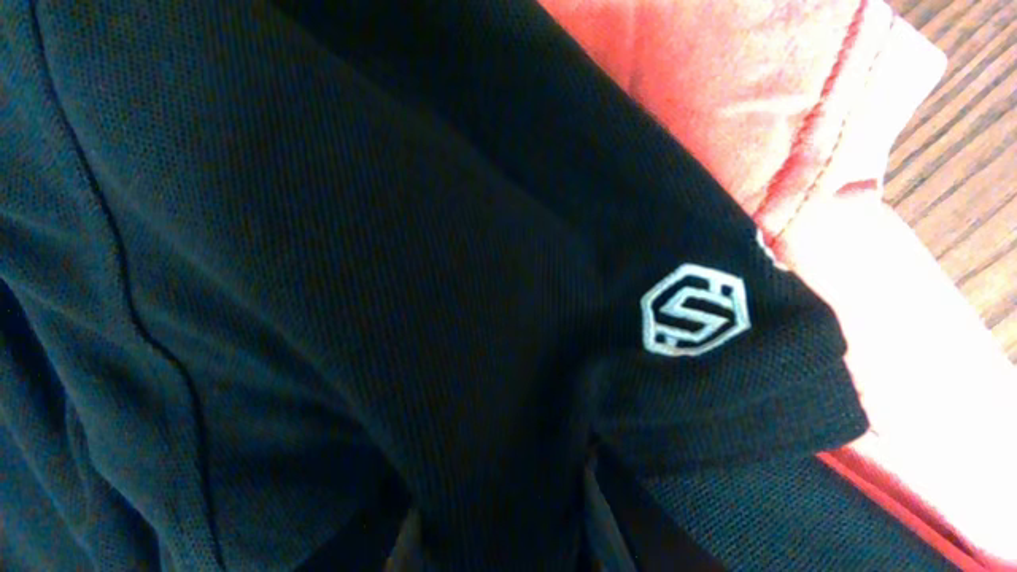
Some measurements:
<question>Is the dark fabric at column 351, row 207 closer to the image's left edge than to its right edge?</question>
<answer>yes</answer>
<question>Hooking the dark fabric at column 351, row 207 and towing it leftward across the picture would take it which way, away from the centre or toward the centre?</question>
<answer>away from the centre</answer>
